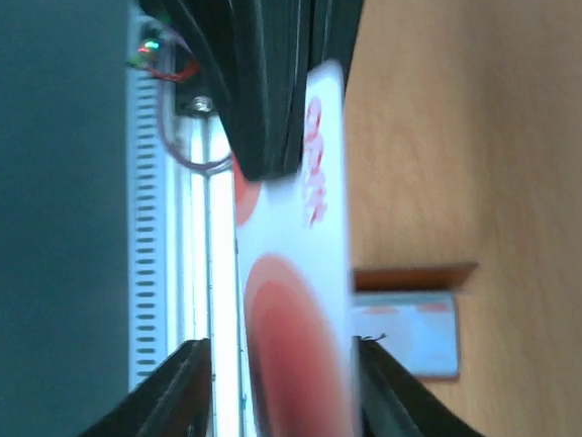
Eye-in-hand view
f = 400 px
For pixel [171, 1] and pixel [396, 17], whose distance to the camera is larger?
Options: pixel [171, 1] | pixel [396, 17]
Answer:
pixel [396, 17]
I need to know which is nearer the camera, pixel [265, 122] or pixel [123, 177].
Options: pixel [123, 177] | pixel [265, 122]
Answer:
pixel [265, 122]
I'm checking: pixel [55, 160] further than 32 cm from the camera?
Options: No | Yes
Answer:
Yes
